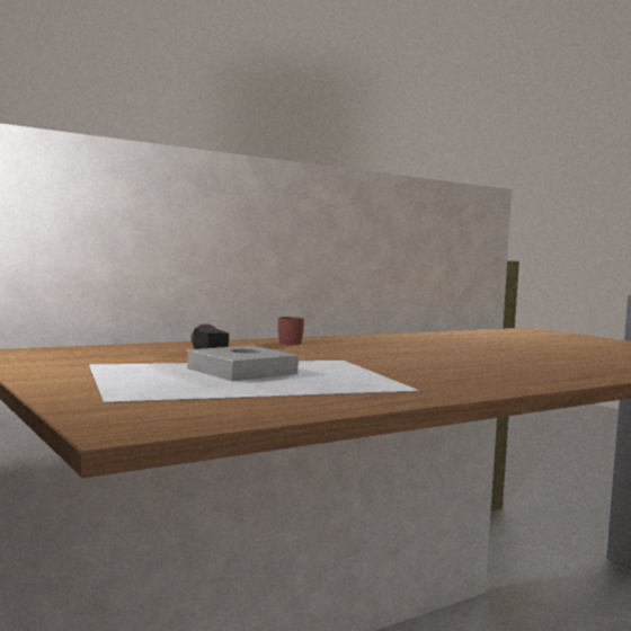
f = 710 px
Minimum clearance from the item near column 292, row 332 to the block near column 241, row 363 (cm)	28 cm
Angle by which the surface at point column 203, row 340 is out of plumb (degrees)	0°
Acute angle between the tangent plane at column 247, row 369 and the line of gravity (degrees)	0°
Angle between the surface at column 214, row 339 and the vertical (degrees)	1°
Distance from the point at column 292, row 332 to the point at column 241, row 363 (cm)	45 cm
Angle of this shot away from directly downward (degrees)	85°
